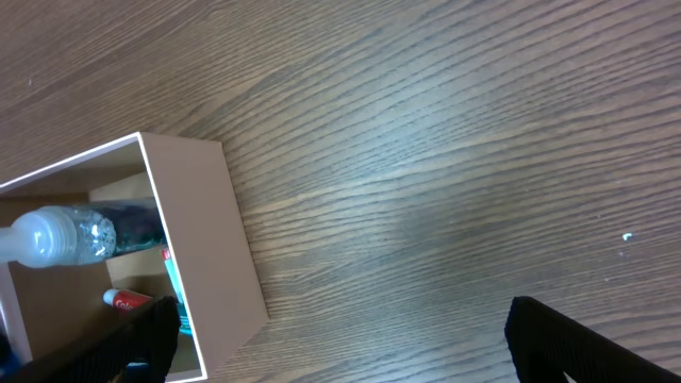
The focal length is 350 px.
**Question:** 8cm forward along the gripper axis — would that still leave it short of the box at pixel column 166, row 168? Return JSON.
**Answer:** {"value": true}

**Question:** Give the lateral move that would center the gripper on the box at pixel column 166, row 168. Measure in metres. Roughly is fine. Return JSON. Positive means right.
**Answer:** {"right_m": -0.13}

